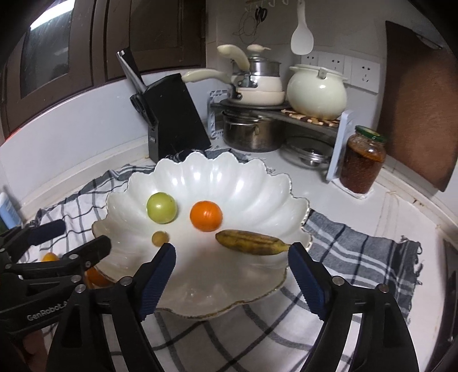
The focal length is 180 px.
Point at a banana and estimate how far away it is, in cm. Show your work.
Position in the image: (247, 242)
Edge pixels: (249, 253), (254, 232)
Apparent size = √((254 - 249)² + (253 - 232)²) = 22 px
Physical size ≈ 2.6 cm
Depth = focal length · physical size / apparent size = 180 · 2.6 / 22 = 21.3 cm
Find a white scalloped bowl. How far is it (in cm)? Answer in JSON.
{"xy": [212, 278], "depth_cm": 19.7}
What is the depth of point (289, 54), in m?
0.416
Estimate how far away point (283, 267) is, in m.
0.162
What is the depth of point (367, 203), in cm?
31.8
